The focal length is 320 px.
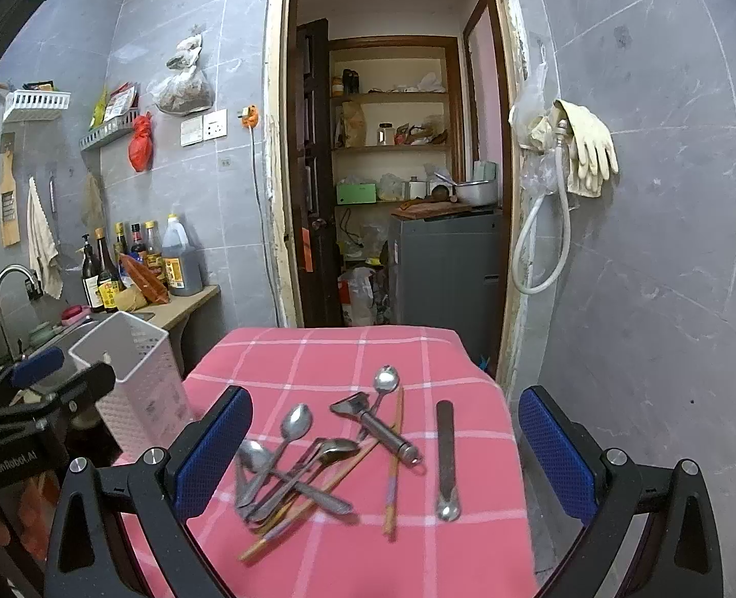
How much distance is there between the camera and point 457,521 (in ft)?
0.72

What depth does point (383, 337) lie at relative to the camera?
0.53 meters

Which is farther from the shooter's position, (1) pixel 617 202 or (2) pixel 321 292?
(2) pixel 321 292

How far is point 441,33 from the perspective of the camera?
1506mm

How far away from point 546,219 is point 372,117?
5.352 feet

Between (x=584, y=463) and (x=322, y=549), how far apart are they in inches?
9.66

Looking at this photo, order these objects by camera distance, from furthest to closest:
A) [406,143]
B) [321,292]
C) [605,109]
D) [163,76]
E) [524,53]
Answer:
[406,143] → [321,292] → [163,76] → [524,53] → [605,109]

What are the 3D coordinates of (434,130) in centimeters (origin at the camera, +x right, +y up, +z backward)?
(44.4, 115.0, -188.9)

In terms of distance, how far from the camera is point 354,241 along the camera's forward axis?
7.222ft

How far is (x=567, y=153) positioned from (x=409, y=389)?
63.7 cm

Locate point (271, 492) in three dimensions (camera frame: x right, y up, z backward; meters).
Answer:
(-0.096, -0.189, -0.255)

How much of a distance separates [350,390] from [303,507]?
0.666 ft

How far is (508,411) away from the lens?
35.6 cm

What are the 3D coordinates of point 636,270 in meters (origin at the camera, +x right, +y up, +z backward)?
(0.543, 0.059, -0.463)

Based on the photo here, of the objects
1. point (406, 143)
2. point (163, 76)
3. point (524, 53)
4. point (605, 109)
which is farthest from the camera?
point (406, 143)

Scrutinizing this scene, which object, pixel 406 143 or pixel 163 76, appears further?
pixel 406 143

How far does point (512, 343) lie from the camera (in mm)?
943

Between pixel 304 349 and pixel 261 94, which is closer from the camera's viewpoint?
pixel 304 349

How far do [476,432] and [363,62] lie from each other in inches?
91.81

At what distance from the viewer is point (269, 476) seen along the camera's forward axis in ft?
0.94

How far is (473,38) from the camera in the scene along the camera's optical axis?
4.296 feet

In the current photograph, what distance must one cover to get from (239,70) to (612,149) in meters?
1.00

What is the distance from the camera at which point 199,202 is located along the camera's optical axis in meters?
0.84
